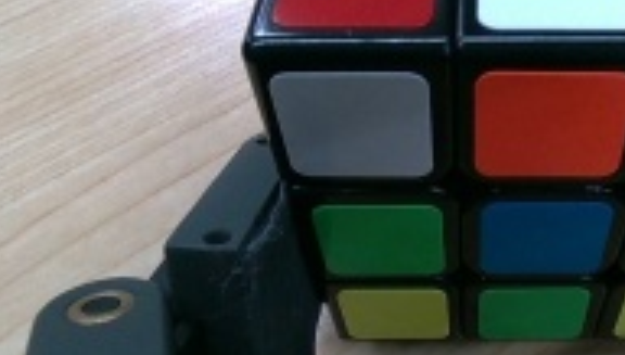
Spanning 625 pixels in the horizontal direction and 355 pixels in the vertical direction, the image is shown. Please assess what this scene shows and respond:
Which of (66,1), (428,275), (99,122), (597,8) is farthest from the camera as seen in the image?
(66,1)

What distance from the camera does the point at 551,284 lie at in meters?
0.082

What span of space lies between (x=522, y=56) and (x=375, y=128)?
16mm

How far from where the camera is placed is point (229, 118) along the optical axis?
14.1 cm

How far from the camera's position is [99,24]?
0.530 feet

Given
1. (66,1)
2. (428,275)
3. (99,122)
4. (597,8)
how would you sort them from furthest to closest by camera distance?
(66,1) → (99,122) → (428,275) → (597,8)

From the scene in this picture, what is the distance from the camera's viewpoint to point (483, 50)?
59mm

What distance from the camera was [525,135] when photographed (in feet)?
0.216

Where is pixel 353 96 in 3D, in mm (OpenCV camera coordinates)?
(4, -8, 66)

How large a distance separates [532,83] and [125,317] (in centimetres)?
4.3

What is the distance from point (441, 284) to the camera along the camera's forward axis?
0.281 feet

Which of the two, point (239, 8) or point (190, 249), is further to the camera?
point (239, 8)

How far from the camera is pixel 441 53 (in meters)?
0.060

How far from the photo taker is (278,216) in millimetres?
76

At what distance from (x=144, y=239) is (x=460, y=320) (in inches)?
2.32

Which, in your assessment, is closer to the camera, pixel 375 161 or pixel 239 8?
pixel 375 161

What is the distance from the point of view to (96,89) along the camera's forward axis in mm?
152

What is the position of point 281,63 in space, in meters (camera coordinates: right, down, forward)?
(-0.002, -0.010, 0.065)

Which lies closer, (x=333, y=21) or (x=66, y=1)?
(x=333, y=21)

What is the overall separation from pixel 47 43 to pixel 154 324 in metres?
0.111

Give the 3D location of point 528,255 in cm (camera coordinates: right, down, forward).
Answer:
(2.5, 0.9, 7.9)
